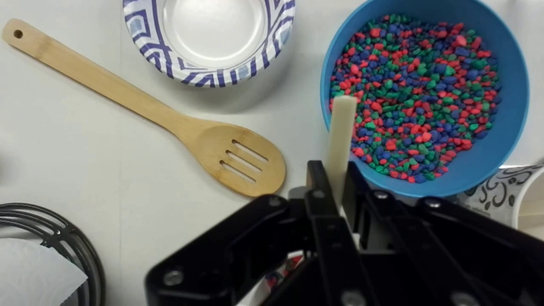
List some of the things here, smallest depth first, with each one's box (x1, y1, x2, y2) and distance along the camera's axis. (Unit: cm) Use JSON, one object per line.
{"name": "white paper napkin", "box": [0, 238, 87, 306], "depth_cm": 23.1}
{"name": "blue bowl", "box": [320, 0, 529, 197], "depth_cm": 27.2}
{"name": "black wire trivet", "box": [0, 203, 106, 306], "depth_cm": 28.2}
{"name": "patterned paper bowl", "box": [123, 0, 295, 88], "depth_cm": 30.4}
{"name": "wooden slotted spatula", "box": [2, 19, 286, 196], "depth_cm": 30.8}

